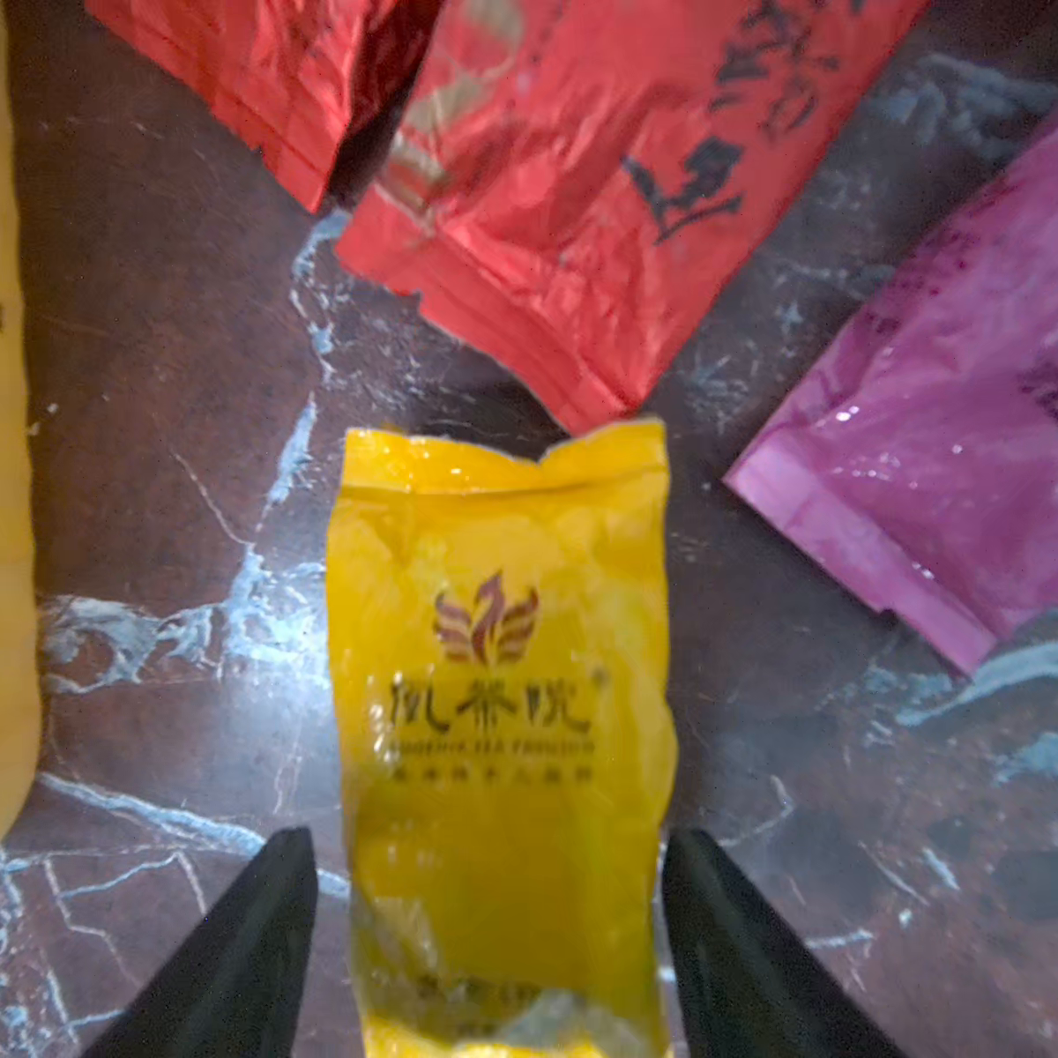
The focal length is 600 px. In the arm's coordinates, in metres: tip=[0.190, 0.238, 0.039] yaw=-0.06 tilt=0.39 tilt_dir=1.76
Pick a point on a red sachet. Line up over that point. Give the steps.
Red sachet: at (615, 137)
Spot straight below the gripper: (489, 859)
Error right in the image ≈ 0.017 m
Error up in the image ≈ 0.099 m
Image right, in the arm's axes = (cos(yaw), sin(yaw)) = (cos(-0.06), sin(-0.06)) = (0.998, -0.060)
Image up, in the arm's axes = (-sin(yaw), cos(yaw)) = (0.060, 0.998)
Move = error right × image right + error up × image up = 0.017 × (0.998, -0.060) + 0.099 × (0.060, 0.998) = (0.023, 0.098) m
Goal = tip + move = (0.190, 0.238) + (0.023, 0.098) = (0.213, 0.336) m
Distance to move = √(0.023² + 0.098²) = 0.101 m
Lined up before moving (within 0.02 m)? 0.101 ≥ 0.02, so no
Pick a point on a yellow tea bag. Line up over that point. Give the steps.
Yellow tea bag: at (497, 560)
Spot straight below the gripper: (489, 859)
Error right in the image ≈ 0.001 m
Error up in the image ≈ 0.045 m
Image right, in the arm's axes = (cos(yaw), sin(yaw)) = (cos(-0.06), sin(-0.06)) = (0.998, -0.060)
Image up, in the arm's axes = (-sin(yaw), cos(yaw)) = (0.060, 0.998)
Move = error right × image right + error up × image up = 0.001 × (0.998, -0.060) + 0.045 × (0.060, 0.998) = (0.004, 0.045) m
Goal = tip + move = (0.190, 0.238) + (0.004, 0.045) = (0.194, 0.283) m
Distance to move = √(0.004² + 0.045²) = 0.045 m
Lined up before moving (within 0.02 m)? 0.045 ≥ 0.02, so no
